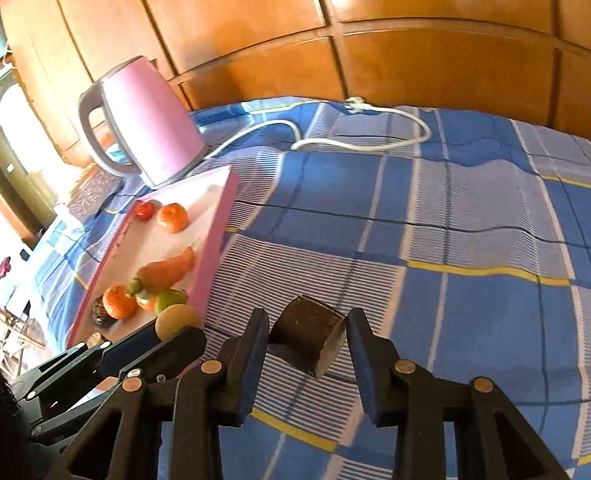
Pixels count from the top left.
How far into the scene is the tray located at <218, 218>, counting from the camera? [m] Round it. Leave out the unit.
0.29

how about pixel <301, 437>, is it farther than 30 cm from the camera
Nope.

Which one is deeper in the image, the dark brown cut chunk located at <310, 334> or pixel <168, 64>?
pixel <168, 64>

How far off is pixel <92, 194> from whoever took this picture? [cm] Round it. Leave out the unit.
50

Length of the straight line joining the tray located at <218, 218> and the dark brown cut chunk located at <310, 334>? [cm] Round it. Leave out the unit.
21

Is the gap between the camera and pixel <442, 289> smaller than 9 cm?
Nope.

